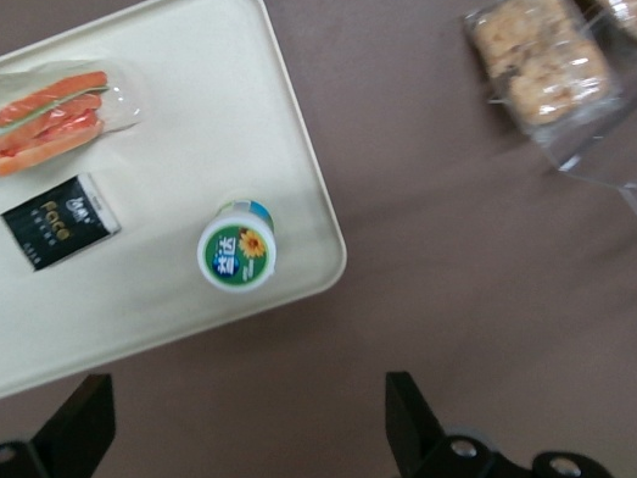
Q1. To get my fingers lined up with the tray located at 34,326, which way and how far do I move sideways? Use cm. Roughly is fine. Just the number. Count right as positive.
A1. -21

Q2. How far must you still advance to be level with the tray located at 34,326? Use cm. Roughly is fine. Just the number.
A2. 25

